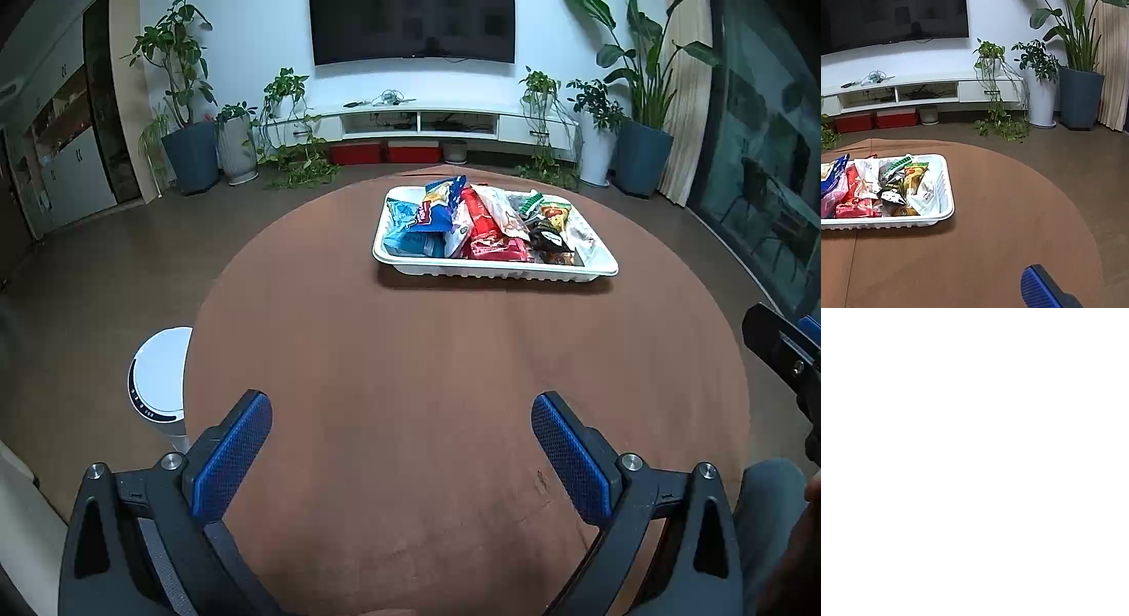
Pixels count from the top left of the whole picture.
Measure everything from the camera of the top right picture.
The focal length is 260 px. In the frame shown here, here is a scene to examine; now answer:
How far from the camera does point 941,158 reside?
46.8 cm

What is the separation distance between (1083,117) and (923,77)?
135.0cm

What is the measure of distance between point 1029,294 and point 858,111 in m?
2.053

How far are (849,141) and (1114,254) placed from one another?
6.114 feet

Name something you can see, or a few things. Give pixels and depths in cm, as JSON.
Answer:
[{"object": "television", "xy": [890, 5], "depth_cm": 171.7}, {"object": "low white cabinet", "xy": [915, 94], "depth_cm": 202.0}, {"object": "white plastic tray", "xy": [865, 223], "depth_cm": 31.5}, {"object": "round brown table", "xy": [936, 280], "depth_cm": 25.6}]

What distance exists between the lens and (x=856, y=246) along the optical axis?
11.62 inches

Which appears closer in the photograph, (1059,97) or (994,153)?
(994,153)

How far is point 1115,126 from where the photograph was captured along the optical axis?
86.17 inches

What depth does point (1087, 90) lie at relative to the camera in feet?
6.292

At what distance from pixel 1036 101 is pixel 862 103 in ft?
4.606

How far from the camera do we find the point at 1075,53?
185.7 centimetres

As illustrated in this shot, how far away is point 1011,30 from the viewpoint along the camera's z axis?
1.999 meters

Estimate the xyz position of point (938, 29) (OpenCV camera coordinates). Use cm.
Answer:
(-24.0, -101.8, 188.2)

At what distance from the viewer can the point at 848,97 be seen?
1.876 meters

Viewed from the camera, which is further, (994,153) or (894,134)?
(894,134)

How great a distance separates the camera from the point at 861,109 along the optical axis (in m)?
1.865

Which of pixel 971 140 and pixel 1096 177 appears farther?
pixel 971 140

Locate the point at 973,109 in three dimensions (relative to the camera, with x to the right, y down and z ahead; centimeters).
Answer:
(0.0, -40.1, 231.2)
